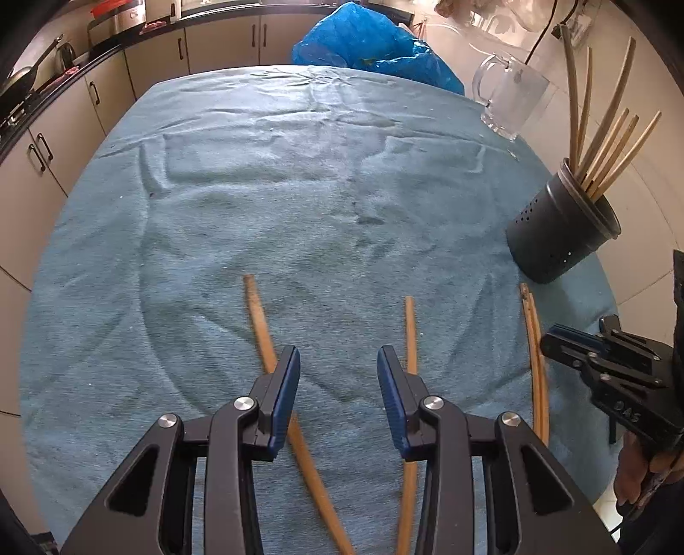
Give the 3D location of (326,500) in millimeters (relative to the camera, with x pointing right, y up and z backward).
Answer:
(-7, -115, -106)

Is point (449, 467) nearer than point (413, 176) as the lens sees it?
Yes

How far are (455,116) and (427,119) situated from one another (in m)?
0.083

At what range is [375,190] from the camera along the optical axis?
210 mm

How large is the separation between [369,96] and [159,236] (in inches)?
12.72

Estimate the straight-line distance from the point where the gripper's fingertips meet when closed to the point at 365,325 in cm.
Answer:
3.3

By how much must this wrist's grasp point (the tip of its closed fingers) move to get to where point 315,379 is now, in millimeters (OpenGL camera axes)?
(-13, -17, -9)

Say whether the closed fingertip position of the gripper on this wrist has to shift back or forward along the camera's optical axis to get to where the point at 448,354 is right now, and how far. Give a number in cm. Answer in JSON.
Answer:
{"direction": "forward", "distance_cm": 2.7}

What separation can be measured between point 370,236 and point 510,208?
18.7 cm

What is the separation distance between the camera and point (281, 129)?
230mm

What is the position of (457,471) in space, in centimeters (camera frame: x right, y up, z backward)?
(2.8, -4.4, -4.6)

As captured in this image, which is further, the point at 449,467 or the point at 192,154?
the point at 192,154

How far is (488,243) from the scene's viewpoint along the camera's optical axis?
0.210 m

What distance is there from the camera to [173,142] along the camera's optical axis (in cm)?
20.4

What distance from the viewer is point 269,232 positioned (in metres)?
0.174

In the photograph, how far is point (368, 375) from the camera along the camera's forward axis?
14.5 centimetres

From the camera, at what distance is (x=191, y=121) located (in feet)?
0.736

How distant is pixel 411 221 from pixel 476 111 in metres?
0.390

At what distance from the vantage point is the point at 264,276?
160 millimetres

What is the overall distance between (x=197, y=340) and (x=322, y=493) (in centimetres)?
11.1

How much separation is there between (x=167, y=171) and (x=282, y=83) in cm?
22.7

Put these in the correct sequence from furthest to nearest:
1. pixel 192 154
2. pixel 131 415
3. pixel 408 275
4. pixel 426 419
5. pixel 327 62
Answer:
pixel 327 62, pixel 192 154, pixel 408 275, pixel 131 415, pixel 426 419

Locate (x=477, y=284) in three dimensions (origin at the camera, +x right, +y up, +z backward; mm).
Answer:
(109, 1, -186)

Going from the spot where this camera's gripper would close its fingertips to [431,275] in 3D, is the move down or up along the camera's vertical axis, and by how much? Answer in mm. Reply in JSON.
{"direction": "up", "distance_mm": 42}

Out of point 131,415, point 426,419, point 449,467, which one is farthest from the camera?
point 131,415

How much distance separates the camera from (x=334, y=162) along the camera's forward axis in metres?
0.217

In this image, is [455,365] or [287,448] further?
[455,365]
